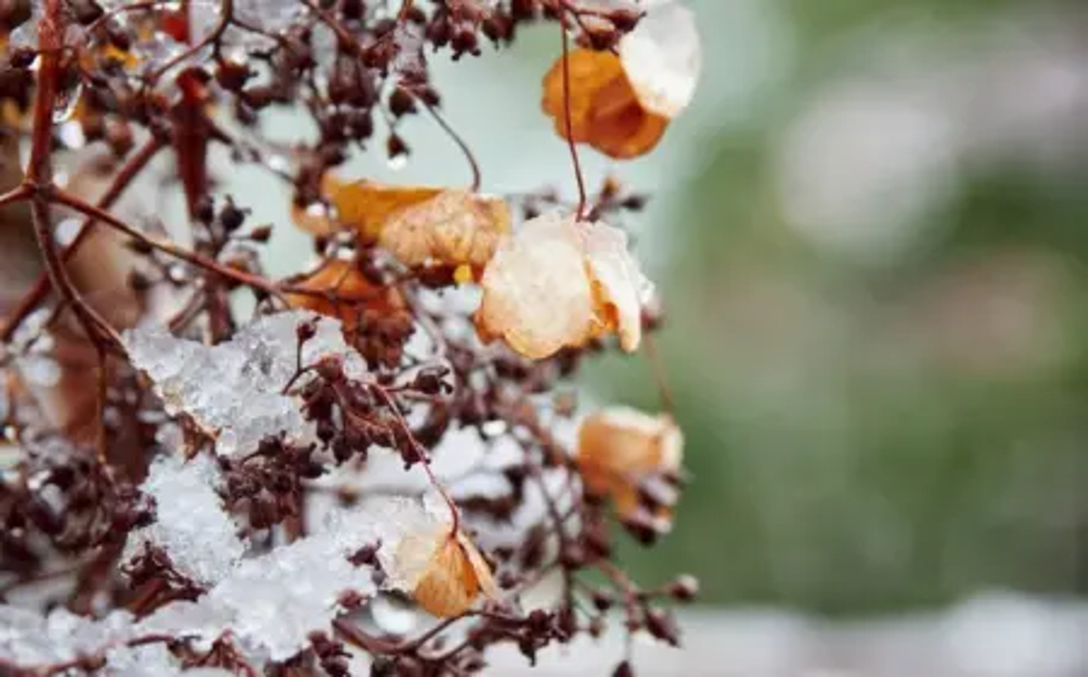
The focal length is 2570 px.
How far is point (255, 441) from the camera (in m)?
0.249
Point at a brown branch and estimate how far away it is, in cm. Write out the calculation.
Pixel: (170, 247)
Opposite edges: (54, 194), (281, 296)
Apparent size = √((281 - 54)² + (296 - 194)²) = 249 px
Physical size ≈ 2.6 cm
Distance from the camera = focal length × physical size / apparent size = 2570 × 2.6 / 249 = 26.8 cm
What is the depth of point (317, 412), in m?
0.253
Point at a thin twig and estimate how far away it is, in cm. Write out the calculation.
Pixel: (569, 117)
Opposite edges: (559, 13), (581, 218)
Apparent size = √((581 - 559)² + (218 - 13)²) = 206 px
Physical size ≈ 2.1 cm
Distance from the camera = focal length × physical size / apparent size = 2570 × 2.1 / 206 = 26.2 cm
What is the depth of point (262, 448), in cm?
24.7
